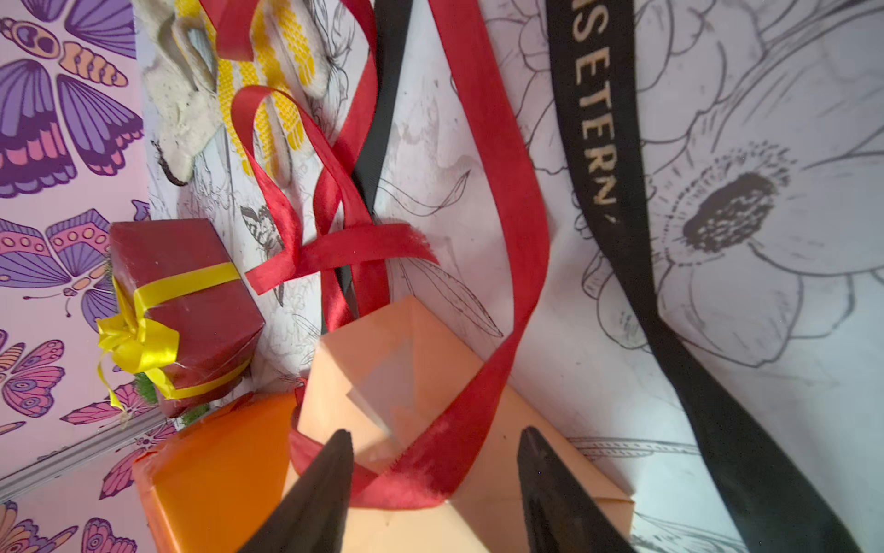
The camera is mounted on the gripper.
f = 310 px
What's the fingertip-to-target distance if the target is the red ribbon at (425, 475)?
15 mm
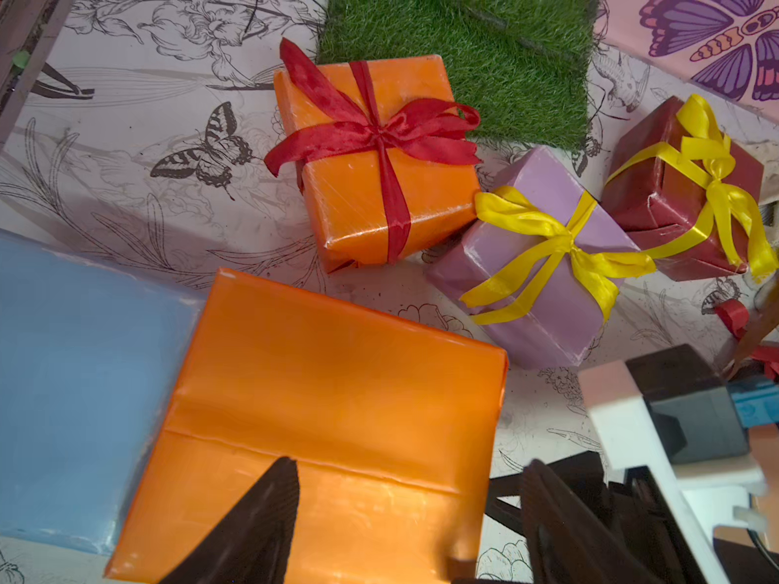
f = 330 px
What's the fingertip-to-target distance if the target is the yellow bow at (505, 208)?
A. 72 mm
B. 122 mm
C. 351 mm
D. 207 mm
D. 207 mm
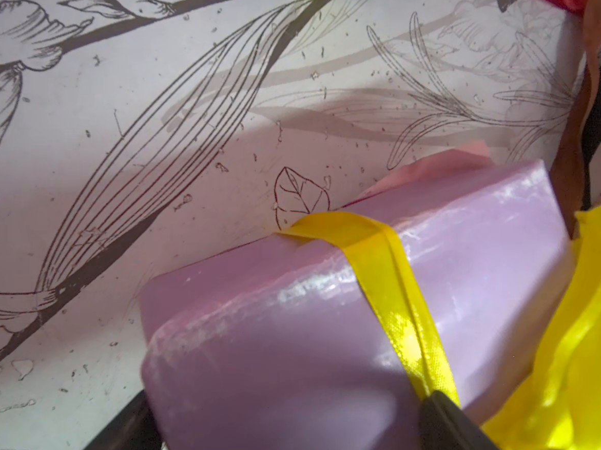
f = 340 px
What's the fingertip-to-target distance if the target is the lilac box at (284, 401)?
16 mm
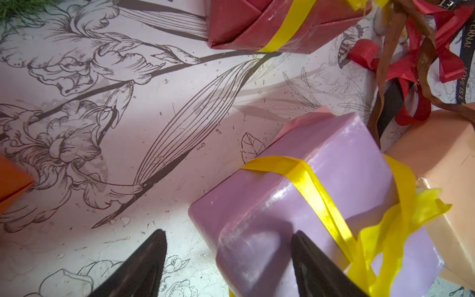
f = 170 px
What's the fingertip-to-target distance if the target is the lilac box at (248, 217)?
18 mm
